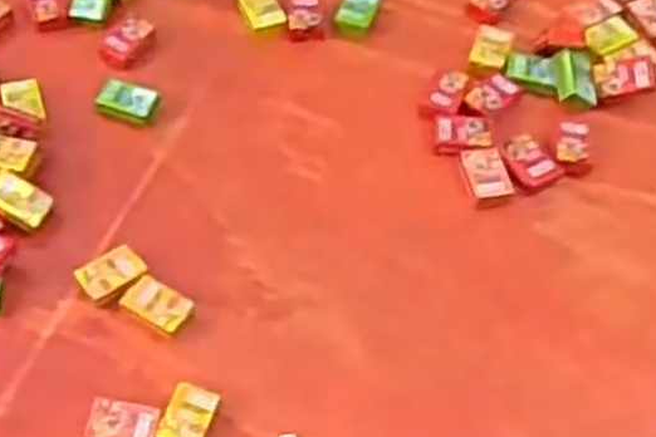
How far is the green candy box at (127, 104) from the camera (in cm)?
44.0
